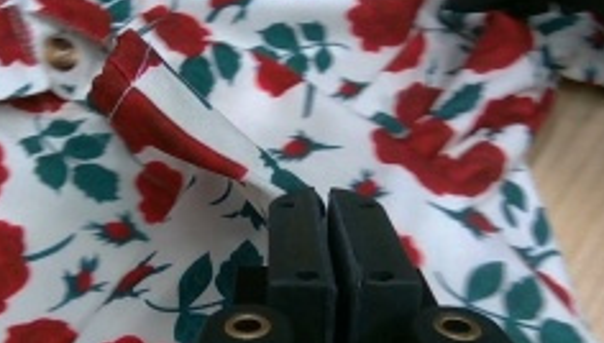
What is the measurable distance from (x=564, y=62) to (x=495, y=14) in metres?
0.040

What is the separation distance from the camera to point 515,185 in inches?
8.27

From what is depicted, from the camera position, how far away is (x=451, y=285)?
0.600 feet

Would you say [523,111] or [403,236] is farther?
[523,111]

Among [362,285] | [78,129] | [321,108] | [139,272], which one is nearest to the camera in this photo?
[362,285]

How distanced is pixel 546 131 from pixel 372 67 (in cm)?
7.4

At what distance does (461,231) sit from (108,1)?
160mm

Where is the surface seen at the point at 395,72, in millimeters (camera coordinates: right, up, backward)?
(38, 40, -232)

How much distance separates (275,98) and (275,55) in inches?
0.93

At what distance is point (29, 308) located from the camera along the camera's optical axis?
0.525 ft

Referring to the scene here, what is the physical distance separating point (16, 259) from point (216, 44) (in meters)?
0.109

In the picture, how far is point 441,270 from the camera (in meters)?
0.186

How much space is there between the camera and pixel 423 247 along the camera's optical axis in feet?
0.619

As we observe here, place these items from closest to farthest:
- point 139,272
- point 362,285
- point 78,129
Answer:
point 362,285, point 139,272, point 78,129

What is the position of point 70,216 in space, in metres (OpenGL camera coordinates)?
(-0.076, -0.015, -0.177)

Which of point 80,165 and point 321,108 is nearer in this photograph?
point 80,165

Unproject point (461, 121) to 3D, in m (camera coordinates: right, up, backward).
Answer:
(0.061, 0.019, -0.220)

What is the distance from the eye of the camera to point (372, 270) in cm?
7.7

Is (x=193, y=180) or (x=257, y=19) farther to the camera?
(x=257, y=19)

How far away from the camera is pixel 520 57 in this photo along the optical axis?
0.753ft

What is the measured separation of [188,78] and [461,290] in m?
0.123

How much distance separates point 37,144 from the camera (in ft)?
0.611

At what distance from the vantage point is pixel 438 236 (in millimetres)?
193
